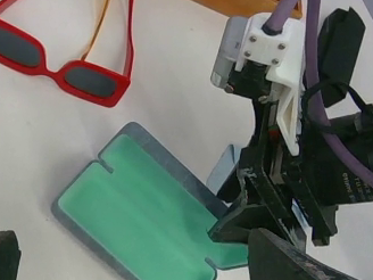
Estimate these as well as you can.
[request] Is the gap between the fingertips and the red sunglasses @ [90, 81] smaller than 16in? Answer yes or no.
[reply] yes
